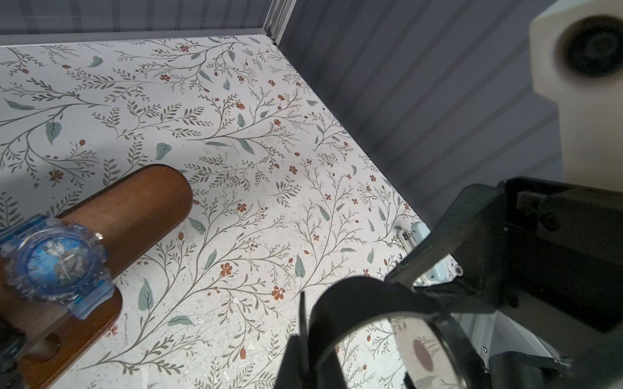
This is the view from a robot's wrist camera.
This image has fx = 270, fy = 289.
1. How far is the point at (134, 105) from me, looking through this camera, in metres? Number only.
0.382
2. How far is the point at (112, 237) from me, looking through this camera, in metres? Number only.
0.162
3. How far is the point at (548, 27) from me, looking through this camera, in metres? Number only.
0.095
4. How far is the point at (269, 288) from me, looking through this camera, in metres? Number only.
0.351
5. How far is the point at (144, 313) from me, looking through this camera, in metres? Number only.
0.271
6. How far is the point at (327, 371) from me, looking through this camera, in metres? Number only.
0.073
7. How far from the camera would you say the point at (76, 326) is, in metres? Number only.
0.229
